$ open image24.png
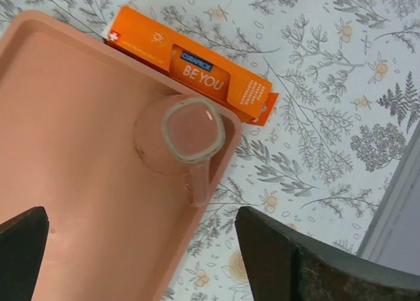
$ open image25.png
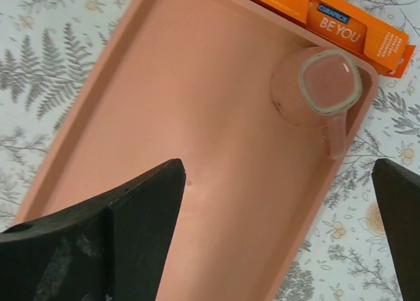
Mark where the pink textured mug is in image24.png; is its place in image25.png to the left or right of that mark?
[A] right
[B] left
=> [A] right
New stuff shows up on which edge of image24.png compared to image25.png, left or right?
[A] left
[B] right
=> [B] right
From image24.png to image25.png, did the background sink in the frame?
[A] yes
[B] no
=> [B] no
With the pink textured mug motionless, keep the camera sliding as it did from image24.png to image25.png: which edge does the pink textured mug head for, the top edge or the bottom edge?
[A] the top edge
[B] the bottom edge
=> [A] the top edge
